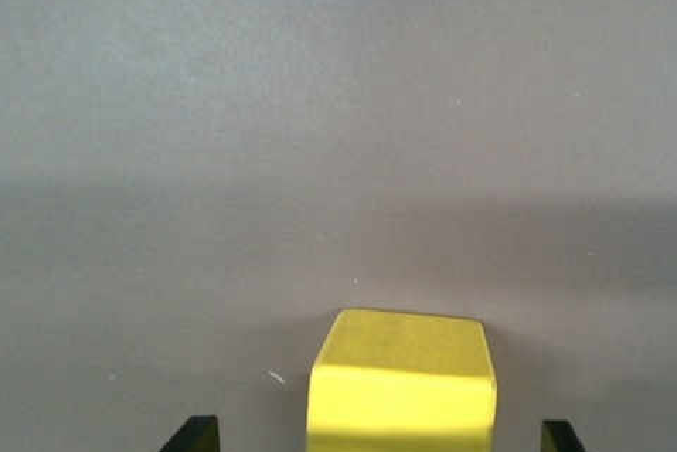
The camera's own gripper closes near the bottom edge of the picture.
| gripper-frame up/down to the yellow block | 0.9 inches up. |
